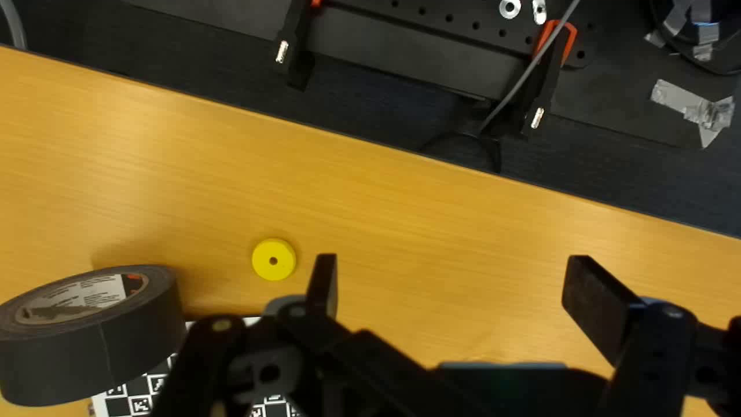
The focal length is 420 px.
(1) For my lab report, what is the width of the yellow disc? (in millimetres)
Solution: 38mm
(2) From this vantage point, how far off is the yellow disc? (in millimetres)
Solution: 365mm
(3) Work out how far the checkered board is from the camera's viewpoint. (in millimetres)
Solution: 386mm
